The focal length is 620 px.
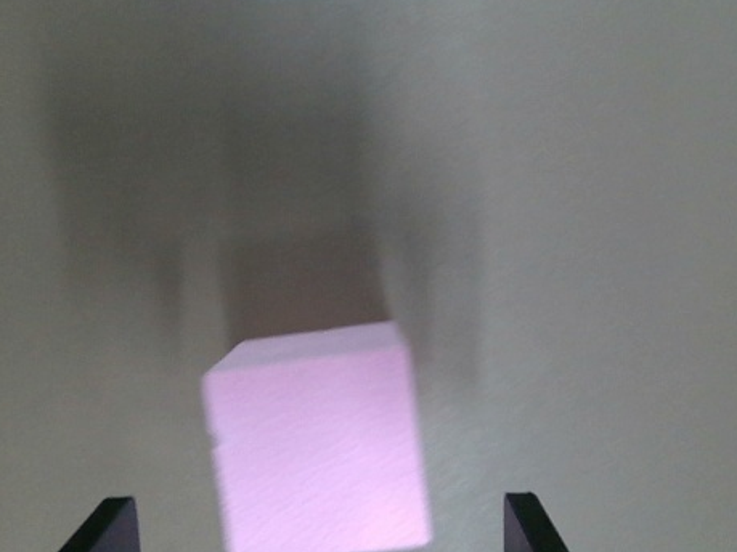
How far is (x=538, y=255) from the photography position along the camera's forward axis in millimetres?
242

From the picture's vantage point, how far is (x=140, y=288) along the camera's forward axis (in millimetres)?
238

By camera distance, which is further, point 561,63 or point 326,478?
point 561,63

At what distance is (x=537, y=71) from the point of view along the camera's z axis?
0.238 meters

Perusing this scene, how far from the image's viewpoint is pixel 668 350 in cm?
24.5

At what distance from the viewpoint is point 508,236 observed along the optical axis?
241 mm

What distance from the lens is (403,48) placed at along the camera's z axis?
0.236m

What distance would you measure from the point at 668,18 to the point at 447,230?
0.389ft

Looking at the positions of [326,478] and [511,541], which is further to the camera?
[326,478]

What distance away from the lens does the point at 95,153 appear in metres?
0.235

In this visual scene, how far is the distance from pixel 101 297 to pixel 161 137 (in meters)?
0.066

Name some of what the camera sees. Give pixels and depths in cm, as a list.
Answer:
- pink block (317, 448): 17.6 cm

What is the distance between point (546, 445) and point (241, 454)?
0.420ft

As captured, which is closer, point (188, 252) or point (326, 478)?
point (326, 478)

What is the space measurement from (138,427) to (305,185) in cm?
11.4

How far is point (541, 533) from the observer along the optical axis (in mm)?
127

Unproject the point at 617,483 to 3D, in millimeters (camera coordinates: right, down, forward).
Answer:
(99, 83, 247)

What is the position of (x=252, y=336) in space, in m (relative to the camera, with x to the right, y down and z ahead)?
(-0.045, 0.023, 0.240)
